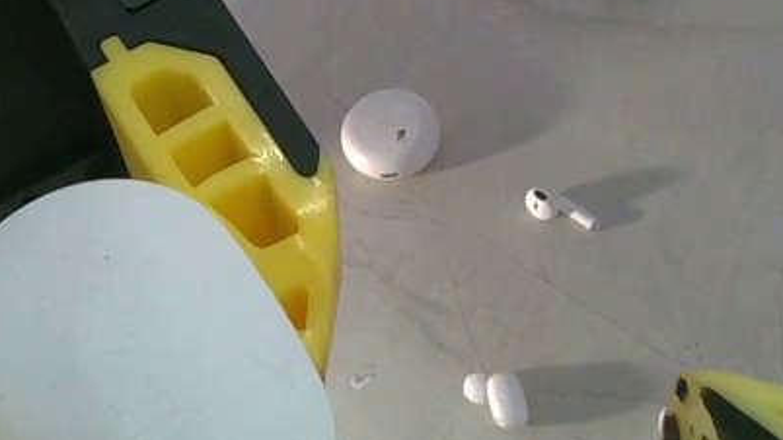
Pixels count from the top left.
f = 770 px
the white earbud at pixel x=546, y=207 depth along approach from the jaw tips	223 millimetres
the white earbud at pixel x=546, y=207 left/right from fingers	right 109 millimetres
